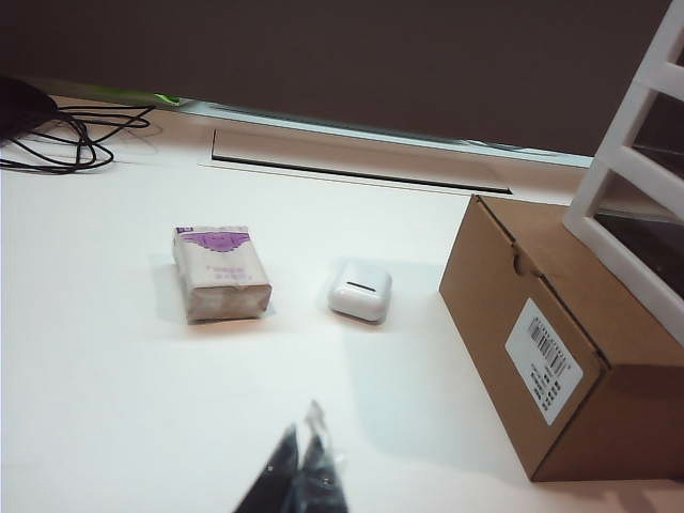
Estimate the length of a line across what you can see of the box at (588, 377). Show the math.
True size: about 18.8 cm
Edges: (505, 200), (636, 478)
Size in pixels = sqrt((636 - 505)^2 + (478 - 200)^2) = 307 px
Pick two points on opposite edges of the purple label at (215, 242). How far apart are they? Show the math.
True size: about 3.7 cm
Edges: (190, 242), (245, 242)
Size in pixels = 245 - 190 = 55 px
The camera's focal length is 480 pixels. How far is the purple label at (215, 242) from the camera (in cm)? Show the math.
Depth = focal length * true size / size in pixels = 480 * 3.7 / 55 = 32.3 cm
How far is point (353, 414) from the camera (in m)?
0.28
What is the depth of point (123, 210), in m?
0.41
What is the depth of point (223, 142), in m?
0.57
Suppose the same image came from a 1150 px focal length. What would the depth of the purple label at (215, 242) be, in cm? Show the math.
Depth = focal length * true size / size in pixels = 1150 * 3.7 / 55 = 77.4 cm
